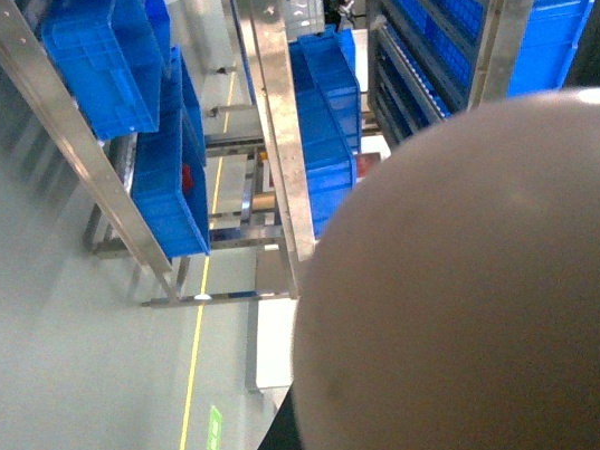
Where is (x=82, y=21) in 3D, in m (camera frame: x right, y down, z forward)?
(-0.508, -0.475, 1.095)

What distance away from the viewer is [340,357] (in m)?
0.071

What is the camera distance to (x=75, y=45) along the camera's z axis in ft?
3.615

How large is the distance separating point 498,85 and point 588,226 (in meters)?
1.182

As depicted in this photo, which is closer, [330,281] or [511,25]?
[330,281]

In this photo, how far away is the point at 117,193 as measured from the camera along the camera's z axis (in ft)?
4.514

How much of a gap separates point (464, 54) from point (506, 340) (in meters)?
1.263

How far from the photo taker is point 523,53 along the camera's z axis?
1.080m

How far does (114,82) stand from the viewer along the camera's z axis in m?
1.178

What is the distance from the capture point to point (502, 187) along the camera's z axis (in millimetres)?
65

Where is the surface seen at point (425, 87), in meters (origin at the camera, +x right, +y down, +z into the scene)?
(0.446, -0.489, 1.600)

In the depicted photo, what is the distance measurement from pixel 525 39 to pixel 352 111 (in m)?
0.777

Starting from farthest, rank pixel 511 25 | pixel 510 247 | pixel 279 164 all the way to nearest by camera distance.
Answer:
1. pixel 279 164
2. pixel 511 25
3. pixel 510 247

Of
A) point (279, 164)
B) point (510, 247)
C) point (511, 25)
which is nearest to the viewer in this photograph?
point (510, 247)

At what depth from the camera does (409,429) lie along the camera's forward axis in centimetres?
6.2

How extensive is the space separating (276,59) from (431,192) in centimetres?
104.9

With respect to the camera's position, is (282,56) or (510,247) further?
(282,56)

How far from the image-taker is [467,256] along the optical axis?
6.3cm

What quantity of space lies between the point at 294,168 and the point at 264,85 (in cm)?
28.0

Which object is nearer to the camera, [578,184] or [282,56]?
[578,184]

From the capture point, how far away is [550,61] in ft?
3.613

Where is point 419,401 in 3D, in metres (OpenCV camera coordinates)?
(0.017, 0.025, 0.062)

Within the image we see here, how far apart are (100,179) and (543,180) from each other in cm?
140.8
